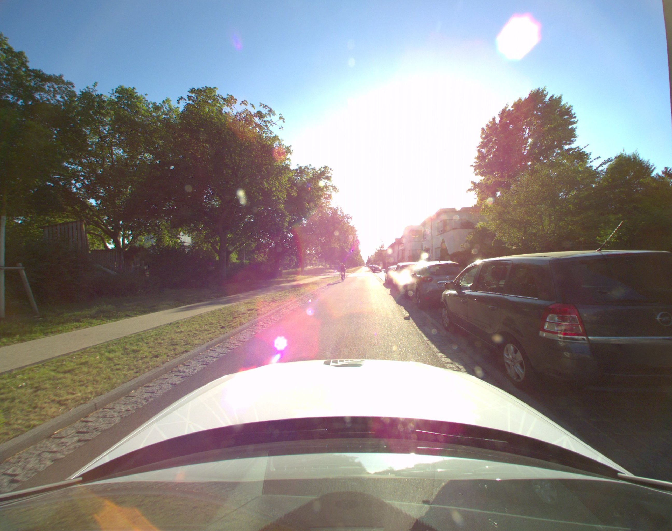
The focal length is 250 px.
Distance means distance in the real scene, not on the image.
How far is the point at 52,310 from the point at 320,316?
24.5ft

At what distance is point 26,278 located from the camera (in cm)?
741

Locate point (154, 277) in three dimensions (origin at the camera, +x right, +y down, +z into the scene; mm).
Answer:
(-9403, 666, 12715)

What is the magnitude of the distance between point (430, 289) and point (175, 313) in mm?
7938

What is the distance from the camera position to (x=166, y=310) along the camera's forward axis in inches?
324

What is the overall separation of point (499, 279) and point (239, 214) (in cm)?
2128

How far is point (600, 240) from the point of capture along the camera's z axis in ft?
25.4

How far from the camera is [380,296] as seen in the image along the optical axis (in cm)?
1180

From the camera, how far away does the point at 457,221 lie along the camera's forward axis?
2959cm

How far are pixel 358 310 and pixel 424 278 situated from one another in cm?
241

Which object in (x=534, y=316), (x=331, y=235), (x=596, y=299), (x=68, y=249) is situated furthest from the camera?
(x=331, y=235)

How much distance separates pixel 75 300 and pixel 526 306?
43.2 feet

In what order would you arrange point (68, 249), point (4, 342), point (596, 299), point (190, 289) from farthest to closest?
1. point (190, 289)
2. point (68, 249)
3. point (4, 342)
4. point (596, 299)

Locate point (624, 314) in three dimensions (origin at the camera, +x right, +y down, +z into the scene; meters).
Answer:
(2.64, 0.47, 2.34)

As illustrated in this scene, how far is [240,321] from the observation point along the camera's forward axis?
6940mm

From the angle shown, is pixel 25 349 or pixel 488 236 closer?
pixel 25 349

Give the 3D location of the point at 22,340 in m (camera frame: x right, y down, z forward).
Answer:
(-6.43, 1.53, 5.08)

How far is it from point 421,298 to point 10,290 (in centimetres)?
1231

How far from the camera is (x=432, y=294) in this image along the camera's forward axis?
26.4 feet

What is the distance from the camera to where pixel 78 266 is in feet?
29.8

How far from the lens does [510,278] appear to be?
3.20m

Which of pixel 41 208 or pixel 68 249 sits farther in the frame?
pixel 41 208
